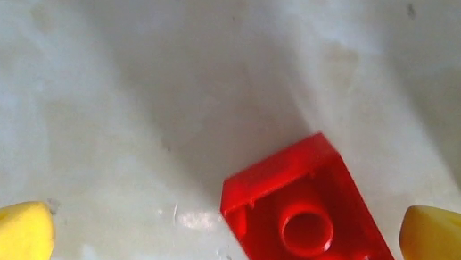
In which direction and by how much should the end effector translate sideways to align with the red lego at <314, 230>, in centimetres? 2.2cm to the right
